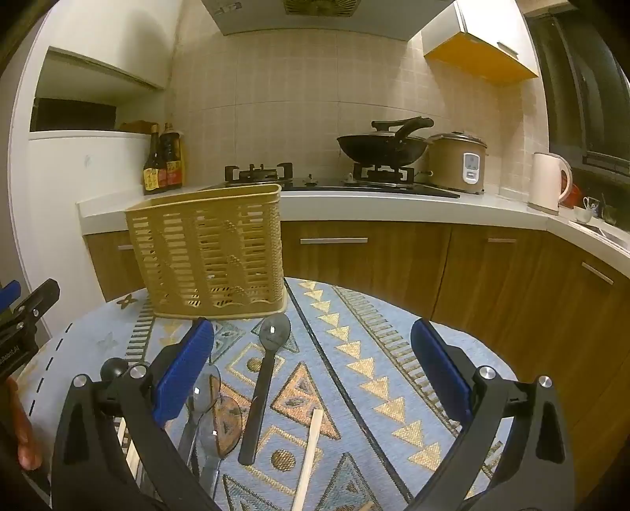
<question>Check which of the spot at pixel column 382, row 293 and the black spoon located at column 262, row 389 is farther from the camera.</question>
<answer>the spot at pixel column 382, row 293</answer>
